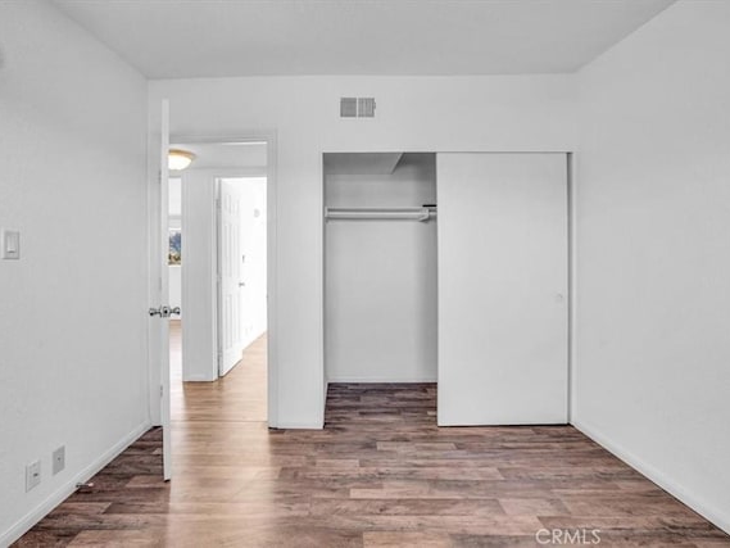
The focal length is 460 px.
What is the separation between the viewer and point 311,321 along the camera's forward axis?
10.9ft

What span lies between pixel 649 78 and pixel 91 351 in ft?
11.4

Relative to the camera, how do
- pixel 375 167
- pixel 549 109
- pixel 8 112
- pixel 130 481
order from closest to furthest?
1. pixel 8 112
2. pixel 130 481
3. pixel 549 109
4. pixel 375 167

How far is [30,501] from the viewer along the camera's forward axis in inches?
83.6

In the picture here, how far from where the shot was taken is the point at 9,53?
2.03m

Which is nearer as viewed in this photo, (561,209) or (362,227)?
(561,209)

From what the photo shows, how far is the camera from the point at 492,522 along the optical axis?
210cm

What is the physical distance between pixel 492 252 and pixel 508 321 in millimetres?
519

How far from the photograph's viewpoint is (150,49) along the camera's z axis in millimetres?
2876

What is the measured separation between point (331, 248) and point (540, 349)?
7.18 feet

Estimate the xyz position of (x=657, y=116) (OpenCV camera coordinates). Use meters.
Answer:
(1.58, -0.85, 2.44)

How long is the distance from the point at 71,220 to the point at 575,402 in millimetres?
3414

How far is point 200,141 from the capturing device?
3.34 metres

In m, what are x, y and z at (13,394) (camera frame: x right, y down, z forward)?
(-1.53, 0.52, 2.04)

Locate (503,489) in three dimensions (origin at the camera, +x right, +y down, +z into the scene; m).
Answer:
(0.73, 1.13, 2.40)

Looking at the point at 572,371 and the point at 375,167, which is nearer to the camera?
the point at 572,371

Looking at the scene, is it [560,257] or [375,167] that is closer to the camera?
[560,257]

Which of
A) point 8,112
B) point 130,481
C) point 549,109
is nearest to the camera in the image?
point 8,112

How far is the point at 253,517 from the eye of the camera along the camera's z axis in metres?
2.16

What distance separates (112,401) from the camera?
113 inches

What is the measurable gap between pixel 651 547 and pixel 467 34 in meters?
2.72

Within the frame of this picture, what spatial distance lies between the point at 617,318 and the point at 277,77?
2805 millimetres

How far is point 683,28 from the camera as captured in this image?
226 cm
